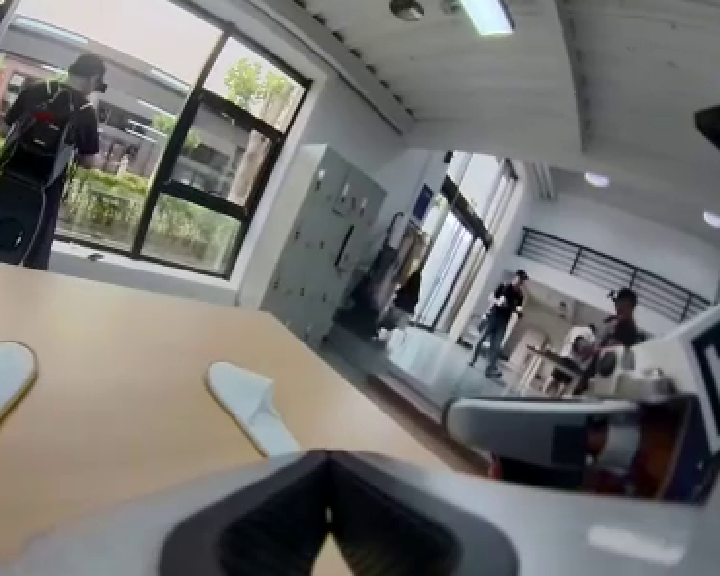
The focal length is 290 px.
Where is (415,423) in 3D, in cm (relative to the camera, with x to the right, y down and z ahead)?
(45.9, 106.0, 218.5)

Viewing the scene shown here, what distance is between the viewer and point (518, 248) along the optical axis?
6454 millimetres

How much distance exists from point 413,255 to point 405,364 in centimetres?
131.0

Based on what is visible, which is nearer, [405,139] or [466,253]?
[405,139]

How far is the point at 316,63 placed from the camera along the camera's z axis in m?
2.22

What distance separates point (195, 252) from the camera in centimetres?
242.3

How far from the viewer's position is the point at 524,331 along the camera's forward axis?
5.93m

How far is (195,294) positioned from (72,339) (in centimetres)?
206.3

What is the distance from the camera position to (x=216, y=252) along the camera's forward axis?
2.58 m

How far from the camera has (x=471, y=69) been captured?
6.572 ft

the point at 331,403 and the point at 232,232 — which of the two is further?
the point at 232,232

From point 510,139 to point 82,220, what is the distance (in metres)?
3.68

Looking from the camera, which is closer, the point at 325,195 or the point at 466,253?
the point at 325,195

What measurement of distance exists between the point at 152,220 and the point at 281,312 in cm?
135.4

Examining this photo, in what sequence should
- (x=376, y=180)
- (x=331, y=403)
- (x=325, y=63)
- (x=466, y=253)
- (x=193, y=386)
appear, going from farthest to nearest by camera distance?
(x=466, y=253), (x=376, y=180), (x=325, y=63), (x=331, y=403), (x=193, y=386)

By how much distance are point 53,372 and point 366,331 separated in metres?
3.39

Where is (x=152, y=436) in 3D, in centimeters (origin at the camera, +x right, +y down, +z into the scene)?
(-26.6, 19.5, 29.5)

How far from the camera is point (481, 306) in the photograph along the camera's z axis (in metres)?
6.00

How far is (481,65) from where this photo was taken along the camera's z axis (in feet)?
6.29

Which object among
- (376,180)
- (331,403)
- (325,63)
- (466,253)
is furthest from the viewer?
(466,253)

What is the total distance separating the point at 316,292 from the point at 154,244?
1502 millimetres

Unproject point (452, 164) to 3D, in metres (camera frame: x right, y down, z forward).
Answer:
(1.518, -1.993, 4.575)

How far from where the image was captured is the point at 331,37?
2093mm
